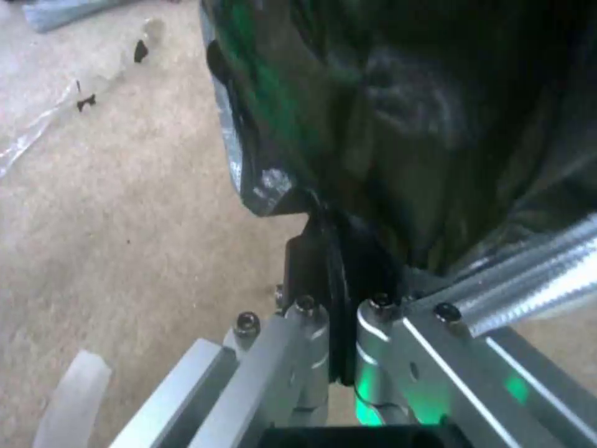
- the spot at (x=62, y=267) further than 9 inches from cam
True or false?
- True.
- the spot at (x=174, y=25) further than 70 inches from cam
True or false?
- False.
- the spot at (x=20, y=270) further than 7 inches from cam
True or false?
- True.
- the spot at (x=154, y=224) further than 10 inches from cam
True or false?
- True.
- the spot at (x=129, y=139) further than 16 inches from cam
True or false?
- True.
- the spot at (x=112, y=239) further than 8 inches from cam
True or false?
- True.
